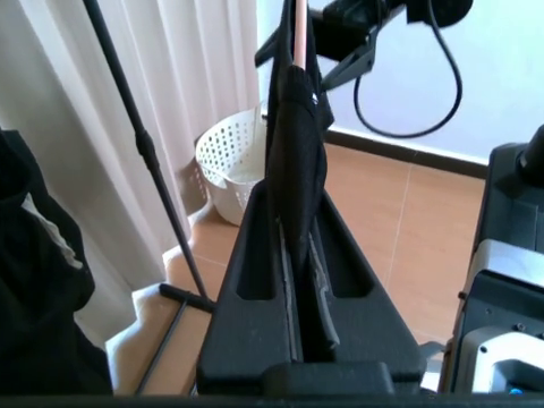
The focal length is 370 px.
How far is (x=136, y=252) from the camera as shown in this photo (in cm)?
118.6

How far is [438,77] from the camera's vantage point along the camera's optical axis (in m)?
1.43

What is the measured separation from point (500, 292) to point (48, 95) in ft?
2.63

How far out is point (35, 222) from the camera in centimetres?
46.0

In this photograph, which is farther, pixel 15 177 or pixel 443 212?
pixel 443 212

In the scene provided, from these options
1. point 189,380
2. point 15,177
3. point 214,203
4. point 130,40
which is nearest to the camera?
point 15,177

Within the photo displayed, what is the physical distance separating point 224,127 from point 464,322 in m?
1.25

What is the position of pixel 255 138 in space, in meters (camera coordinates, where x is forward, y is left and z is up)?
(1.639, 0.076, 0.289)

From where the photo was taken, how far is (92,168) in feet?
2.84

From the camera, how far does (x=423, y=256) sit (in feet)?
4.80

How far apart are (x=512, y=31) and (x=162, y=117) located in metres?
1.17

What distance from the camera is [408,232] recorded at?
1.54 m

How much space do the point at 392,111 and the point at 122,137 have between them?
1155 millimetres

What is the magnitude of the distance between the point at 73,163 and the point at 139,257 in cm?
47.7

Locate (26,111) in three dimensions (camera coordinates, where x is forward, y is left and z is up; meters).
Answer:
(0.664, 0.455, 0.171)

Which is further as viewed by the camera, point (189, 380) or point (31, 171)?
point (189, 380)

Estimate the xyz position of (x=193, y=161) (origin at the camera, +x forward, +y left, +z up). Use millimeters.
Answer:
(1413, 305, 164)

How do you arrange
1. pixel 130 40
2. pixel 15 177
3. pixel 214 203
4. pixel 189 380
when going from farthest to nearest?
1. pixel 214 203
2. pixel 189 380
3. pixel 130 40
4. pixel 15 177

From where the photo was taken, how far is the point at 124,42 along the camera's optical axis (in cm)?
83.0

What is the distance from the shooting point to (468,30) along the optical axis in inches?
49.87

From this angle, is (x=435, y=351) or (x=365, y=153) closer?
(x=435, y=351)

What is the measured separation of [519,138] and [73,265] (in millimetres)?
1644

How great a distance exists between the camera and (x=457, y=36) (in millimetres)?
1299
